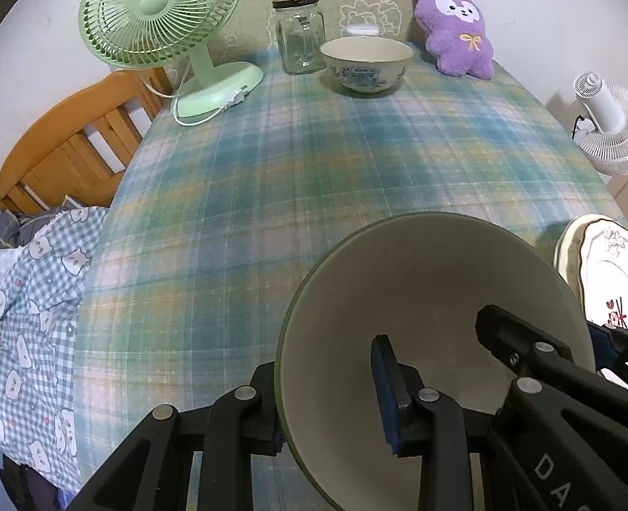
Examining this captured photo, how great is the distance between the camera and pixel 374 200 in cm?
24.3

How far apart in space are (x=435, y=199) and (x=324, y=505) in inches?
10.52

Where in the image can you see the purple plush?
[457, 29]

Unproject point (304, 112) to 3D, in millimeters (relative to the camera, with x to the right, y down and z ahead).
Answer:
(-15, -186, 328)

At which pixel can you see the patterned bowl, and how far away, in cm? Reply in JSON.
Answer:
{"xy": [366, 65], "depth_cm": 26.4}

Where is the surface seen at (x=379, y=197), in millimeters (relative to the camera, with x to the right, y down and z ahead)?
(59, -53, 244)

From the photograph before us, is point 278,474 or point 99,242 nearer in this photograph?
point 278,474

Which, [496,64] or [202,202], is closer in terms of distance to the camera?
[202,202]

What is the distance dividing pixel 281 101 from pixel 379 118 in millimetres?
145

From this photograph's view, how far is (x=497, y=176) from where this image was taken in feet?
0.80

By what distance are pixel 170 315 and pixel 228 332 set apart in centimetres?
6.0

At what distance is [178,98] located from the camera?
37.7 cm

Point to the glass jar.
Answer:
(299,34)

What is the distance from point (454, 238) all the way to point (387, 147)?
201mm

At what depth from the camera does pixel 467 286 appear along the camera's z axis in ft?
0.39

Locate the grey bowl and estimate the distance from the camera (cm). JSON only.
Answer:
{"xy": [427, 310], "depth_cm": 12.6}

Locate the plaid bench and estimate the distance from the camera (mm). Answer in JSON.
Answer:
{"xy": [332, 156], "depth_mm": 278}

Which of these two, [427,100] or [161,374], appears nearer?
[161,374]

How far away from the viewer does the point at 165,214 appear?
0.27 m

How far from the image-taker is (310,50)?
35.2 centimetres

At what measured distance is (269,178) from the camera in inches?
10.74

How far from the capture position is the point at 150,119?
511 mm
